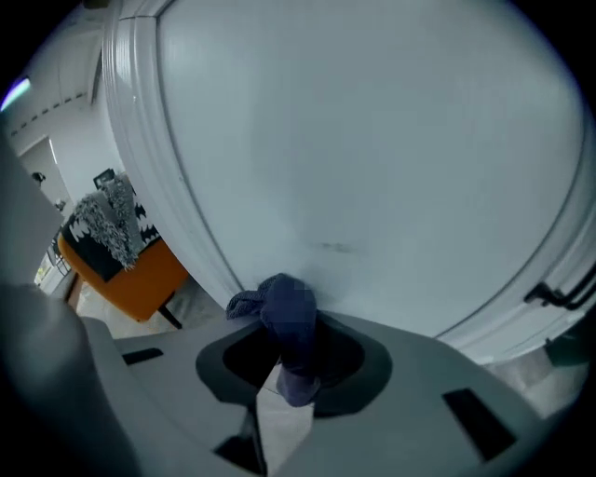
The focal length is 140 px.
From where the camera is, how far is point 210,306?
0.522 meters

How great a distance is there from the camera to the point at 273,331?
7.7 centimetres

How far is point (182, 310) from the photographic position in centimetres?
49.6

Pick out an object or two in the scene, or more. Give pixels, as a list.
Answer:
- bunched cloth [285, 303]

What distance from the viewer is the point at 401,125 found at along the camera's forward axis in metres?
0.022

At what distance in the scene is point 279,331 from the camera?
76mm

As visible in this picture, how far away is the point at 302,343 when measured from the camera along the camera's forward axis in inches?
3.07

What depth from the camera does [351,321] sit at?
3.34 inches

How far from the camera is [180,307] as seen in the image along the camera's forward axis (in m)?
0.504
